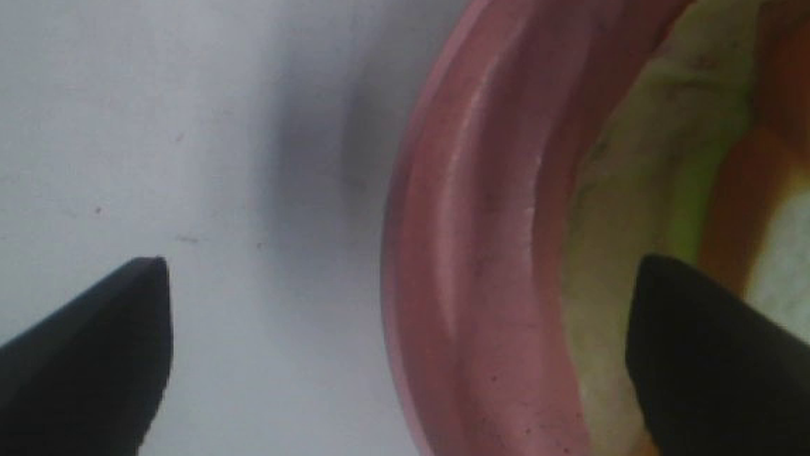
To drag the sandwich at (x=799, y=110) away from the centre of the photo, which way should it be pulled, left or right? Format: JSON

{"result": "right"}

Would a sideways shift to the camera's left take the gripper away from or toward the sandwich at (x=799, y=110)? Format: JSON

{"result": "away from"}

